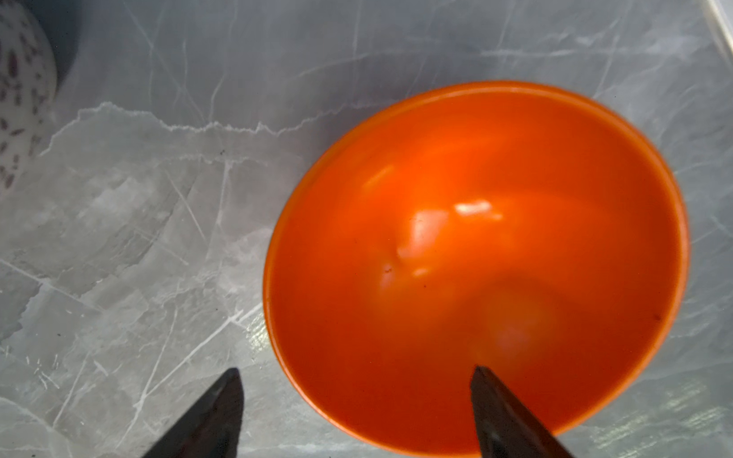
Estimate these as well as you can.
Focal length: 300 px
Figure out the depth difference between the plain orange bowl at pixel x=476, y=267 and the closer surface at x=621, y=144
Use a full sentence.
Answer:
Measured from the camera, the plain orange bowl at pixel x=476, y=267 sits behind the surface at x=621, y=144 by 54 mm.
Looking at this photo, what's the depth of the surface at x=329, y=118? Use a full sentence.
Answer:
The estimated depth of the surface at x=329, y=118 from the camera is 119 mm.
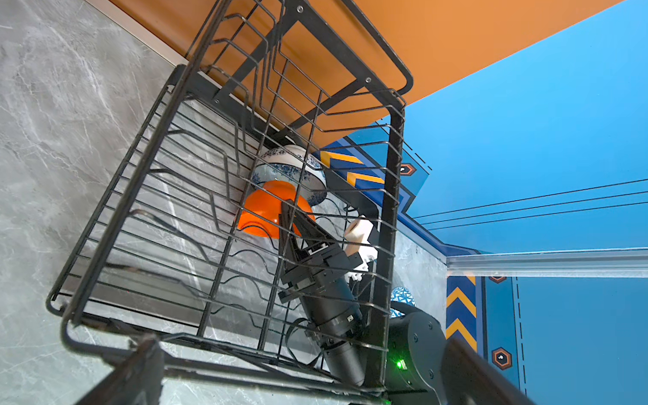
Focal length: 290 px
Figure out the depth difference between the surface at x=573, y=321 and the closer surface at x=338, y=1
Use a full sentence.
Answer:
Measured from the camera, the surface at x=573, y=321 sits behind the surface at x=338, y=1 by 375 mm.
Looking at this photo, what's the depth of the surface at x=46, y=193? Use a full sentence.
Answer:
The estimated depth of the surface at x=46, y=193 from the camera is 286 mm.
